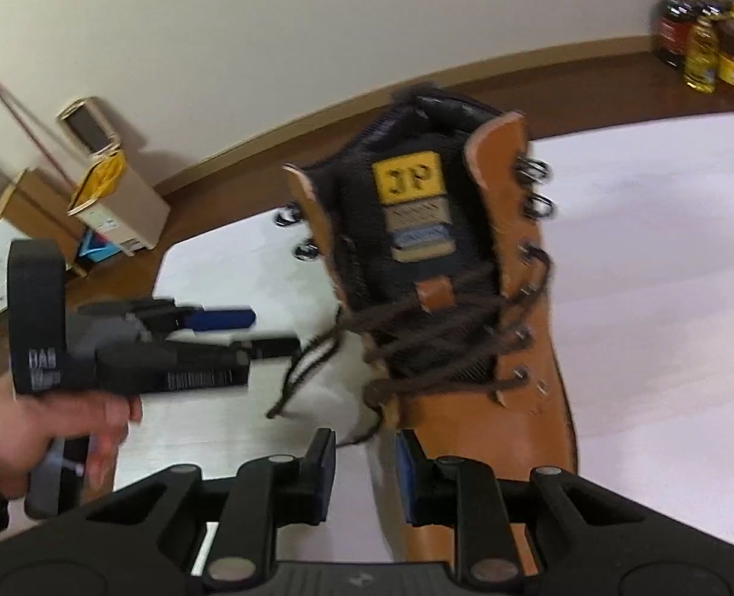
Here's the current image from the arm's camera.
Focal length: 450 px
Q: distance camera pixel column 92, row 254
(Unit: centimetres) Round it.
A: 185 centimetres, roughly.
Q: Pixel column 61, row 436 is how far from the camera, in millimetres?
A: That's 165 millimetres.
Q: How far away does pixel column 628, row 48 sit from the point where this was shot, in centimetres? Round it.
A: Looks like 128 centimetres.
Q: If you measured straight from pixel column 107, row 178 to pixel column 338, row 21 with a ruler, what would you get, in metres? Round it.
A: That's roughly 1.06 metres.
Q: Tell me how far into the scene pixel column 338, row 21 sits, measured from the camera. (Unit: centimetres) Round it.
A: It's about 131 centimetres away.
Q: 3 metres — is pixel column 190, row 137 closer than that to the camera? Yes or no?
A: yes
